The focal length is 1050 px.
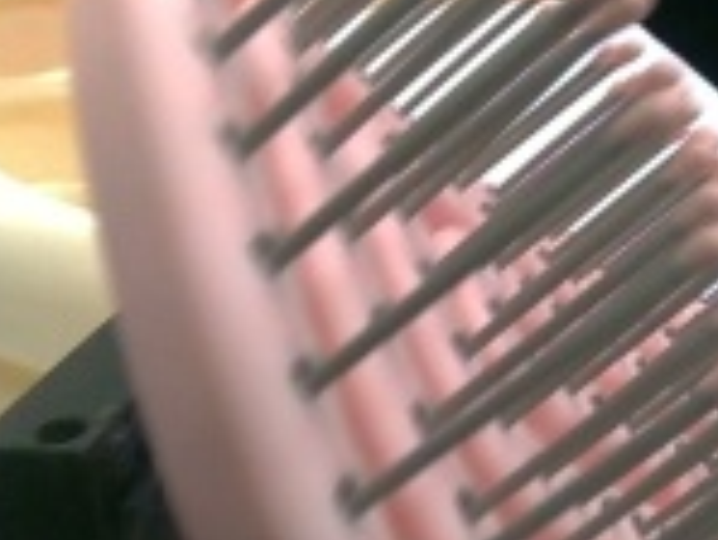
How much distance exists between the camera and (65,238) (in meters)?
0.186

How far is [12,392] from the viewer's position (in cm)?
20.3

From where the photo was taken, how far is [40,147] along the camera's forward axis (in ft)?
0.849

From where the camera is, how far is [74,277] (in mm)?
185
